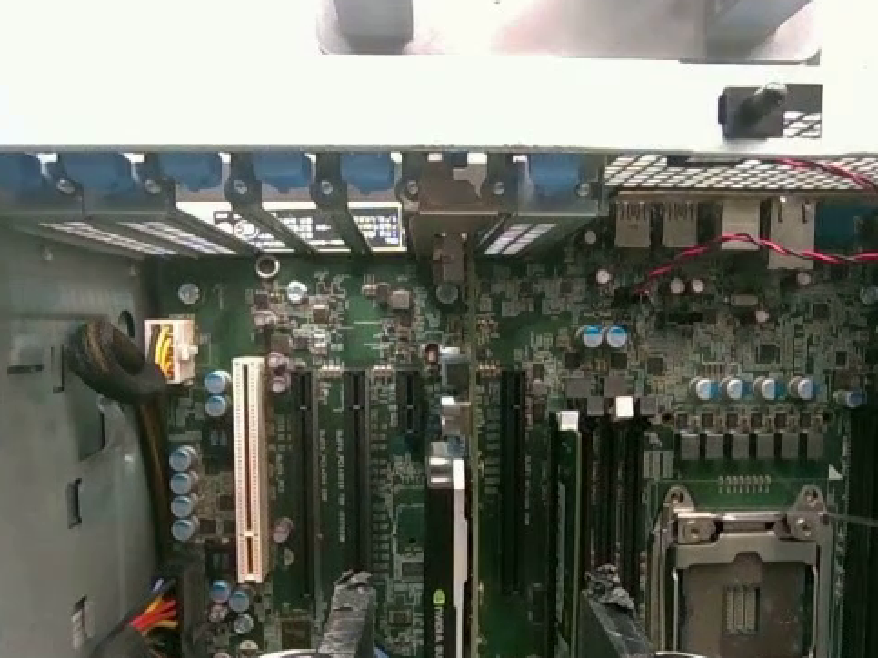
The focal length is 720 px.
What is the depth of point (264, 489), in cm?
27.7
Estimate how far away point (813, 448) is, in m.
0.284
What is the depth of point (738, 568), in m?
0.290
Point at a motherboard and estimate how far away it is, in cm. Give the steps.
Pixel: (540, 484)
Edges: (179, 541), (854, 474)
Apparent size = √((854 − 179)² + (541 − 474)²) = 678 px
True size ≈ 27.2 cm
Depth = focal length × true size ÷ apparent size = 720 × 27.2 ÷ 678 = 28.9 cm
